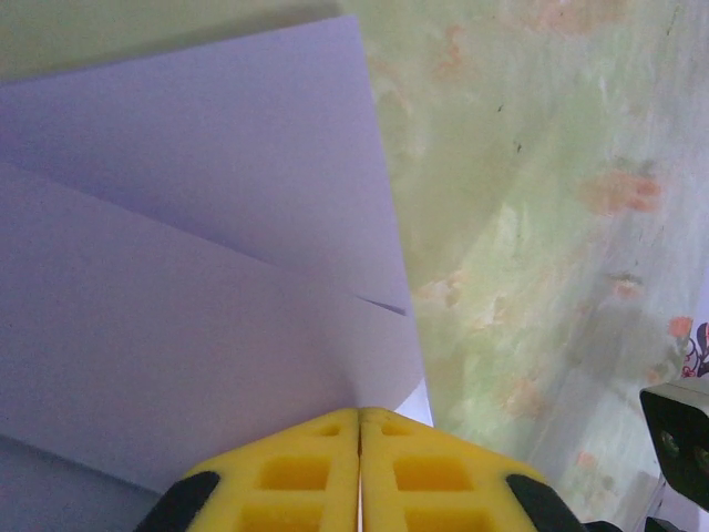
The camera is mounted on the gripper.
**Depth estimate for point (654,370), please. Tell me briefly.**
Seen from the camera, point (654,370) lies at a depth of 37.5 centimetres.

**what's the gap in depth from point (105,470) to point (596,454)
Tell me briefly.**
The extra depth of point (596,454) over point (105,470) is 21.3 centimetres.

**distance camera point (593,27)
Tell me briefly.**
Point (593,27) appears at a camera distance of 15.6 centimetres.

